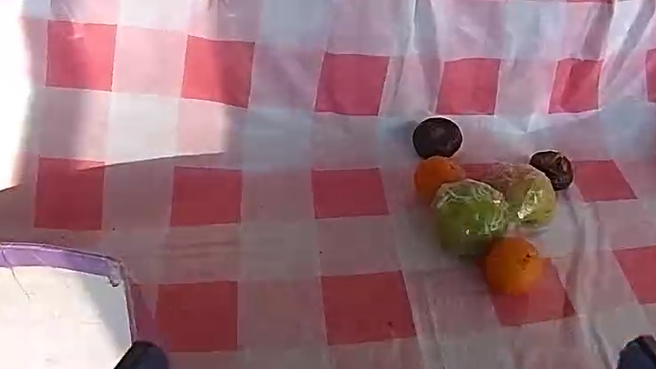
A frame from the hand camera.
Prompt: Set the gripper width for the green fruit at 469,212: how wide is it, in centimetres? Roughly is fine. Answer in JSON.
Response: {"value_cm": 5}

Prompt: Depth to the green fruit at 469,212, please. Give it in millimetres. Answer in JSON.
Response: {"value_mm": 370}

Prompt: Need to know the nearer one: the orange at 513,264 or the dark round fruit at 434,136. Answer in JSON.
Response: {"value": "orange"}

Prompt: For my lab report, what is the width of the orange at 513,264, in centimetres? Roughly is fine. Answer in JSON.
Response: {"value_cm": 4}

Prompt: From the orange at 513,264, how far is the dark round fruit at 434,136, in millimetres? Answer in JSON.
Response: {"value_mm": 150}

